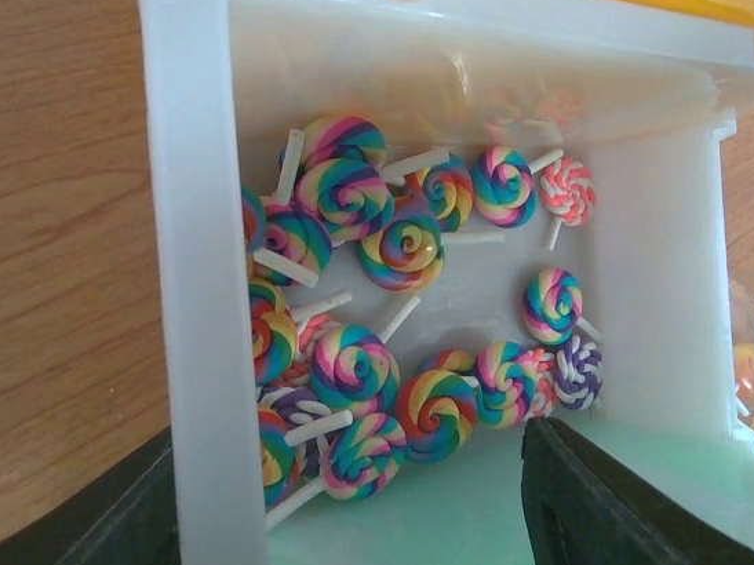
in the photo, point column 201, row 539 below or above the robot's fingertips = below
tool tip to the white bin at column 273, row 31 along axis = 1.9 cm
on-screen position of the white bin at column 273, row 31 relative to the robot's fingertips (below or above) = above
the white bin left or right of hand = left
